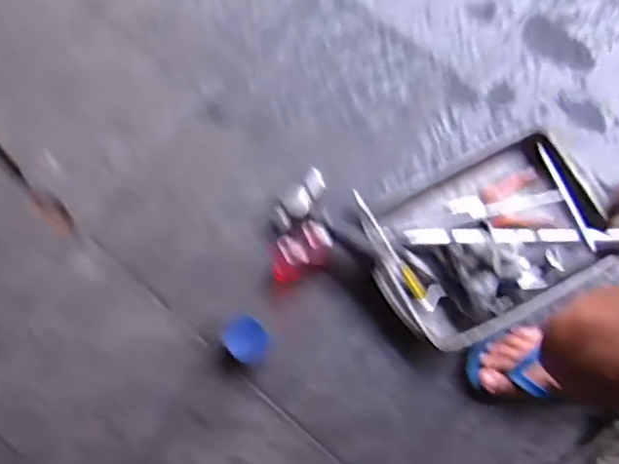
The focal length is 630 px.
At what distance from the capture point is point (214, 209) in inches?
39.43

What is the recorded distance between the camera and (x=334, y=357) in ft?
3.09

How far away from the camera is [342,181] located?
3.275 feet

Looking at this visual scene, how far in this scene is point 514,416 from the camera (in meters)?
0.94

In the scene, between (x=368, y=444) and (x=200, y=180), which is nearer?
(x=368, y=444)

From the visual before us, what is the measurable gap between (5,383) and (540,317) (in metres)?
0.79

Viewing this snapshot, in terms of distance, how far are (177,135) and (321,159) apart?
0.24 metres

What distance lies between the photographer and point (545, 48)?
1.07 meters

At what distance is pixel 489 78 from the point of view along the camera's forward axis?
1.05 meters

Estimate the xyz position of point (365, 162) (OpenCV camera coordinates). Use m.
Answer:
(0.088, -0.111, 1.011)

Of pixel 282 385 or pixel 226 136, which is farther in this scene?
pixel 226 136

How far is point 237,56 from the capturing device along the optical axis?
106.9cm

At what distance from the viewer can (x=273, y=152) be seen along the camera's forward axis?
101.6cm

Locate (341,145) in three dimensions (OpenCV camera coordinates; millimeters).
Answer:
(52, -139, 1022)

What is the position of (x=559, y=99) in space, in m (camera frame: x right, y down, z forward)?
(0.408, -0.216, 1.050)

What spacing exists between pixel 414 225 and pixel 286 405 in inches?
13.01

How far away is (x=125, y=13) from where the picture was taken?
1075 mm

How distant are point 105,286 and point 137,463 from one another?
26.1cm

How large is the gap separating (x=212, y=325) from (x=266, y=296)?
0.09 m

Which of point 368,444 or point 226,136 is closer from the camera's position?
point 368,444

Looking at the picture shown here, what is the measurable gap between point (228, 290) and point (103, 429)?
0.870ft
